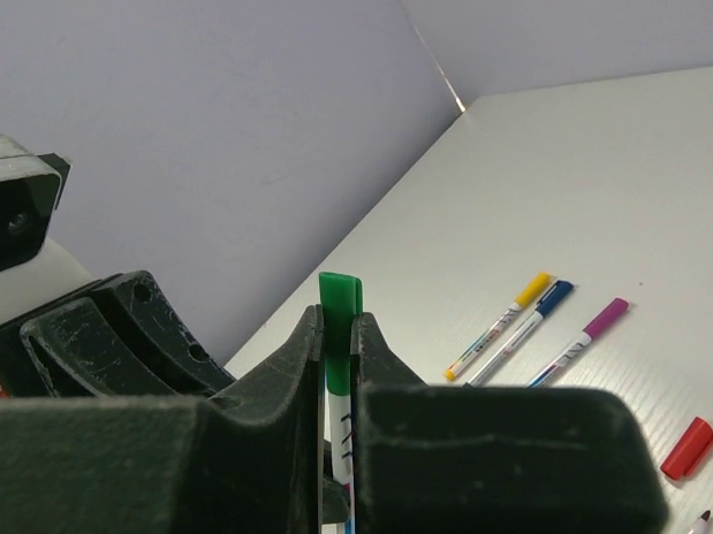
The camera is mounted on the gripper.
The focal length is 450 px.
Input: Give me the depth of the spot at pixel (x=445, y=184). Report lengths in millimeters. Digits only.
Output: 688
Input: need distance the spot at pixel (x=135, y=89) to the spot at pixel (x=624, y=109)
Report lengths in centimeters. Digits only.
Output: 63.6
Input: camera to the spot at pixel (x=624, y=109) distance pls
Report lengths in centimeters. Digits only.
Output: 55.1
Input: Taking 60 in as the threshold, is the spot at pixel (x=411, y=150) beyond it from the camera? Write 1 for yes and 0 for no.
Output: 0
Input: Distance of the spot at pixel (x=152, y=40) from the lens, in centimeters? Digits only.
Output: 60.7
